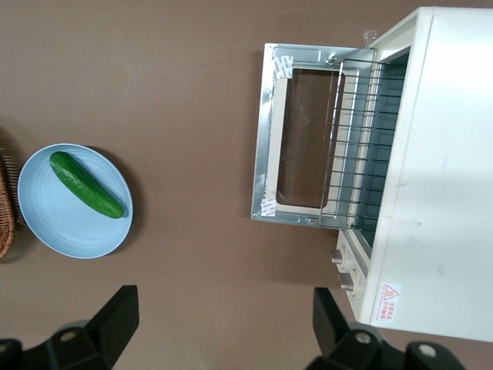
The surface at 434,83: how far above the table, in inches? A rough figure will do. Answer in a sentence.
Measured up from the table, the surface at 434,83 is at 8 inches.
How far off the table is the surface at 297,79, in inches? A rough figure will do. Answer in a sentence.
The surface at 297,79 is 0 inches above the table.
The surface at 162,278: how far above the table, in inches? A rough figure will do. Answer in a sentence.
The surface at 162,278 is 0 inches above the table.
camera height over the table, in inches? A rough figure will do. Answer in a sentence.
The lens's height over the table is 21 inches.
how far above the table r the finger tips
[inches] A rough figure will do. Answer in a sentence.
The tool tip's height over the table is 15 inches.
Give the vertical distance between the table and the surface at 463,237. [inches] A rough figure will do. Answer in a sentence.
The surface at 463,237 is 8 inches above the table.
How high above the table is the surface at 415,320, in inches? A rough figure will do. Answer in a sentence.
Relative to the table, the height of the surface at 415,320 is 8 inches.
